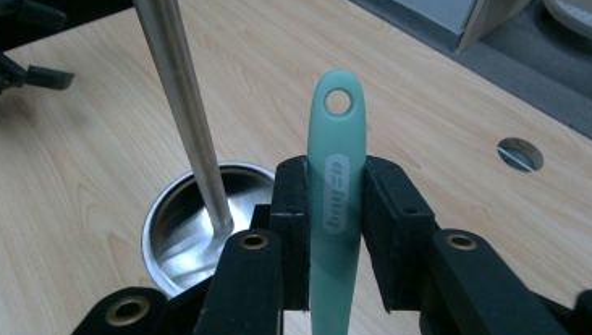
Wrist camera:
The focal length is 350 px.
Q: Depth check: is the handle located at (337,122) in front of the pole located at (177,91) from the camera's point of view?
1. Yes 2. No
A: 1.
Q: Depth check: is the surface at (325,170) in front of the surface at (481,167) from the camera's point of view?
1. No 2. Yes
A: 2.
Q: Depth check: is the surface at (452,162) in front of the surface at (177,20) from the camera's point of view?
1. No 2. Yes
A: 1.
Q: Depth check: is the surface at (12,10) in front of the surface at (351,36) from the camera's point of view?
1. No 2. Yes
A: 2.
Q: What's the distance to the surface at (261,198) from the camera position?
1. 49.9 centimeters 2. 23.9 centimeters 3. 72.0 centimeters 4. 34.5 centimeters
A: 4.
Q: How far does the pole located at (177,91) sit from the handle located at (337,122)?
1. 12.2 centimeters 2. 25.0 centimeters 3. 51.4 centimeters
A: 1.
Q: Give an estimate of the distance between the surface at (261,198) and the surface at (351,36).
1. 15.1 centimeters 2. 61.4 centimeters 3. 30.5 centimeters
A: 3.
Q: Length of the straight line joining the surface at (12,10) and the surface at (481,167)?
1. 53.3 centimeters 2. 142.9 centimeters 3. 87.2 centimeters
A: 1.
